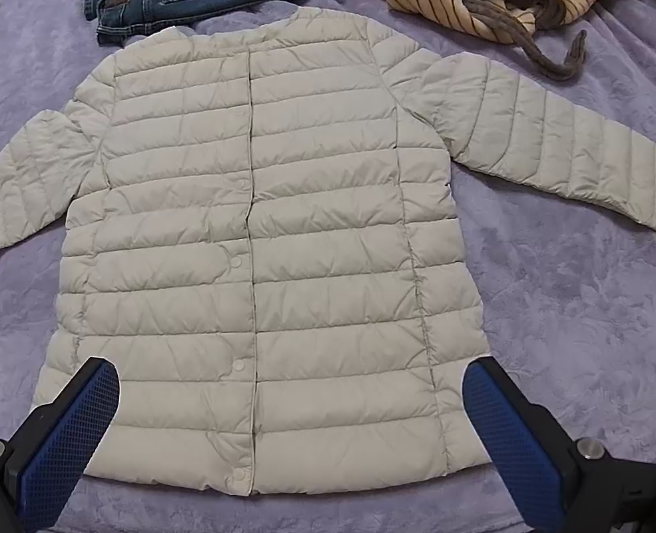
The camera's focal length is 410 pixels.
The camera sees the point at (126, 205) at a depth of 380 mm.
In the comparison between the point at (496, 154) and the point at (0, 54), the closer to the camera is the point at (496, 154).
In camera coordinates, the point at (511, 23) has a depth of 404 mm.
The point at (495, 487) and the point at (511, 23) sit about 501 mm from each other.
